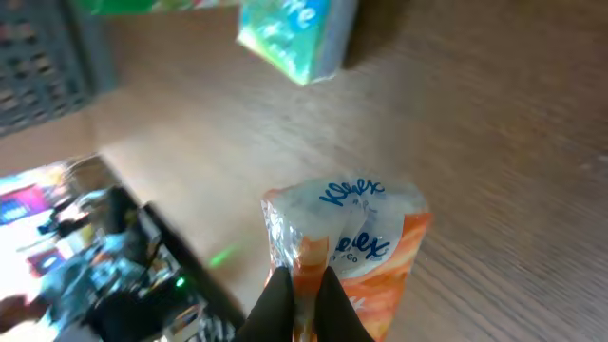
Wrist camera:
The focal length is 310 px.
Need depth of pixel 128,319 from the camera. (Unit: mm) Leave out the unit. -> 426
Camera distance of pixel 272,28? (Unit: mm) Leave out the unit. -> 132
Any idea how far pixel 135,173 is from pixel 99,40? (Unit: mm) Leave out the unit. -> 263
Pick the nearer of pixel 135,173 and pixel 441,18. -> pixel 441,18
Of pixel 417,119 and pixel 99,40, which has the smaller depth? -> pixel 417,119
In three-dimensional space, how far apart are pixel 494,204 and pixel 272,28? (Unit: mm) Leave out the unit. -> 119
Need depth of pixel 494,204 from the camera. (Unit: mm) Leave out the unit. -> 125
